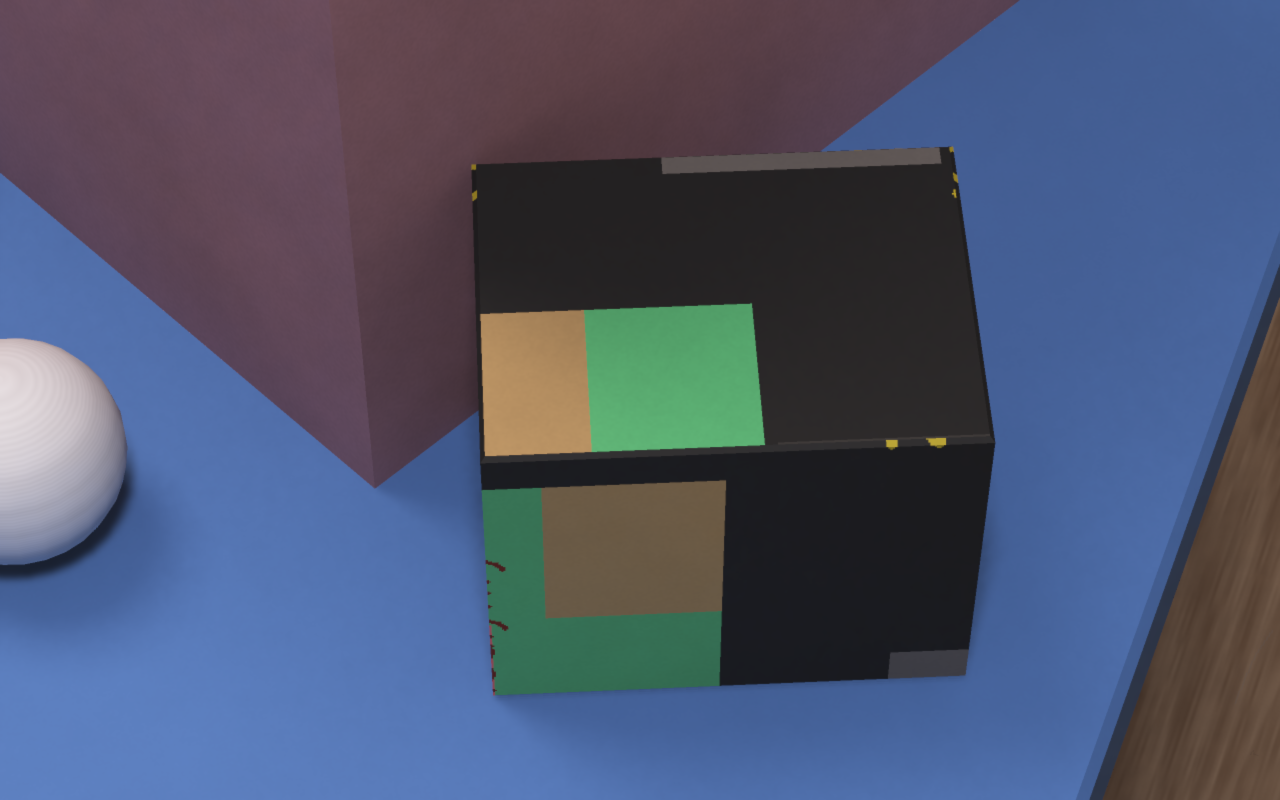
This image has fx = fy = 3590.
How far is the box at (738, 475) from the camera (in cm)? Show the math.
Physical span ≈ 9.2 cm
Edge pixels: (726, 155), (746, 684)
Span in pixels = √((746 − 726)² + (684 − 155)²) = 529 px
Distance from the camera = focal length × physical span / span in pixels = 3590 × 9.2 / 529 = 62.4 cm
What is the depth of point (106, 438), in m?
0.622
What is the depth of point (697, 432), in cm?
57.3
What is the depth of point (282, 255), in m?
0.621
